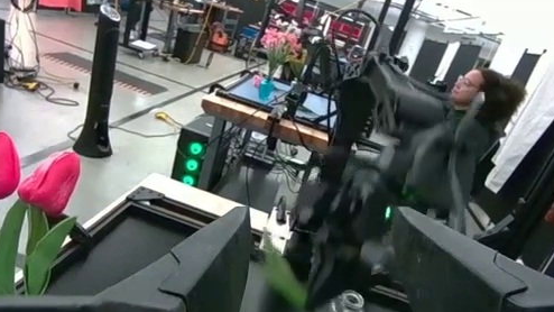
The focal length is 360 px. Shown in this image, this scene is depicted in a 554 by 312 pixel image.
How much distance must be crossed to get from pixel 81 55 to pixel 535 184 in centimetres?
506.8

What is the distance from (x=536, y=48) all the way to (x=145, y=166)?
4.222 metres

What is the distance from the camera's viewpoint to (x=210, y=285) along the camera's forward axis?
0.068m

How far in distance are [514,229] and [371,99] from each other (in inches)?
13.82

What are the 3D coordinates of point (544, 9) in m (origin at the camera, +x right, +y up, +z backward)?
(2.922, 1.600, -3.830)

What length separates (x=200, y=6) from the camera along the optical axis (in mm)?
5680

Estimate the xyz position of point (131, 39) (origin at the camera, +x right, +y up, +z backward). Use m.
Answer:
(-2.221, 1.777, -5.675)

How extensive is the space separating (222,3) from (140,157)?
12.094 feet

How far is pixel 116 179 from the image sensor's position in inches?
96.31

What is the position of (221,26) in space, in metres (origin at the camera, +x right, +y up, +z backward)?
(-0.868, 2.034, -5.780)

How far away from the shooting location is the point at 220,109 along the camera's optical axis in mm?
1743

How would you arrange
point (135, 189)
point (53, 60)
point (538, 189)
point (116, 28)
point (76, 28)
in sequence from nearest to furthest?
point (538, 189) < point (135, 189) < point (116, 28) < point (53, 60) < point (76, 28)

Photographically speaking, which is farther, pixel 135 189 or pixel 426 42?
pixel 426 42

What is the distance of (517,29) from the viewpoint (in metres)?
4.061

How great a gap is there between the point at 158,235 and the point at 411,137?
543 mm

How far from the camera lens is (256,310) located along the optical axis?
611 millimetres

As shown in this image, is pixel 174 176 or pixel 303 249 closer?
pixel 303 249

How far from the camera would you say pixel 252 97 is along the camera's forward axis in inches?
76.91

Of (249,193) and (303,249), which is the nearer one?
(303,249)

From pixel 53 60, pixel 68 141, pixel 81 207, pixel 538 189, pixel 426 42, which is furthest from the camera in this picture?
pixel 426 42

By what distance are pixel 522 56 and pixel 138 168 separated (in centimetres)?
413.6

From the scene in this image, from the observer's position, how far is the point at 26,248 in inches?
10.40

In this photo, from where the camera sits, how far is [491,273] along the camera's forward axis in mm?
64
